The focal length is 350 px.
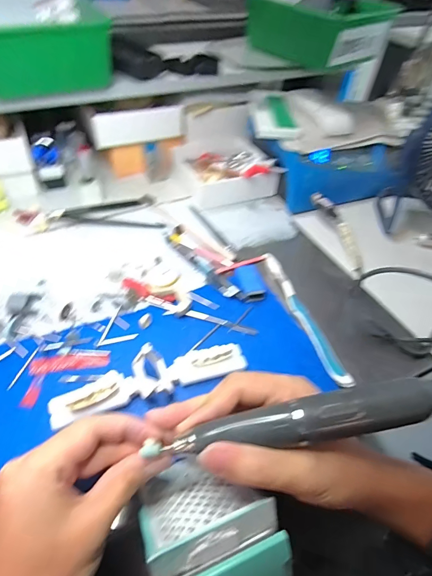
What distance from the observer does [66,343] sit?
1.080ft

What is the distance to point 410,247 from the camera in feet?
1.591

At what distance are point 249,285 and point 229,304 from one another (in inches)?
1.25

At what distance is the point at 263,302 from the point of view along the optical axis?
385 millimetres

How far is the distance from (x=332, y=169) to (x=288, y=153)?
7.2 cm

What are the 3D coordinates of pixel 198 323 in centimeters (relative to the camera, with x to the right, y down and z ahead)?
(-1.8, 3.8, 36.2)

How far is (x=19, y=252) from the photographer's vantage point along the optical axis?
0.426 meters

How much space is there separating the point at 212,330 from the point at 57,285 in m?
0.185

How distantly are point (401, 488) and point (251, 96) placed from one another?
1.843 feet

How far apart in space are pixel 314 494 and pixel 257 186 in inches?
16.37

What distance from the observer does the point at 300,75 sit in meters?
0.543

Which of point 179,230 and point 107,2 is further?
point 107,2

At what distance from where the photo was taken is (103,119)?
0.492 m

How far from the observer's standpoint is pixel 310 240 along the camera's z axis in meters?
0.480

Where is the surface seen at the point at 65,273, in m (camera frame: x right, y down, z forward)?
(-0.177, -0.016, 0.406)

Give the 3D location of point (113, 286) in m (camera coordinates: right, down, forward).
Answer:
(-0.117, -0.001, 0.394)

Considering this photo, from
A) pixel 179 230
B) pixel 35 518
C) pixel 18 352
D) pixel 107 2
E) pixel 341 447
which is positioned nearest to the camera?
pixel 35 518

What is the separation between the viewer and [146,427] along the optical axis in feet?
0.699

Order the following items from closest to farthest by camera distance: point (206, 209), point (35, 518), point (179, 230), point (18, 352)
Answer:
1. point (35, 518)
2. point (18, 352)
3. point (179, 230)
4. point (206, 209)

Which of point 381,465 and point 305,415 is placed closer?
point 305,415

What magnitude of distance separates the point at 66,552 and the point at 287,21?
651mm

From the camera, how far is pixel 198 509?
0.215 metres
